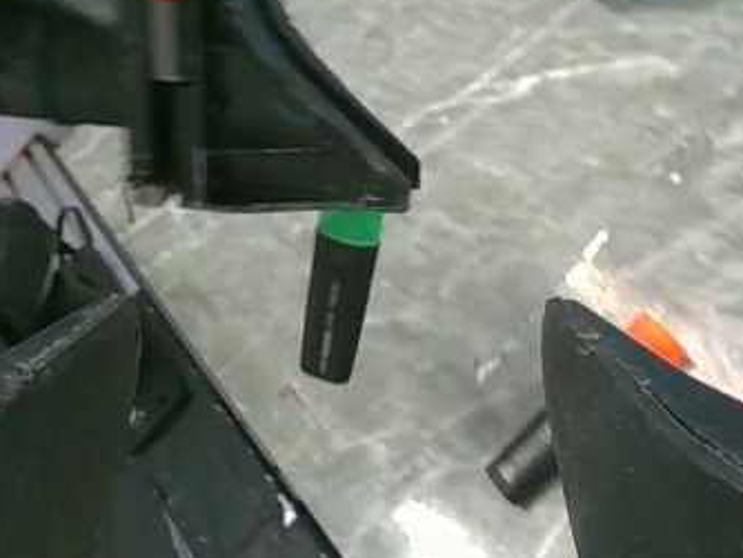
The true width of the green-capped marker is 0.026 m.
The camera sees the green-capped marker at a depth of 0.358 m.
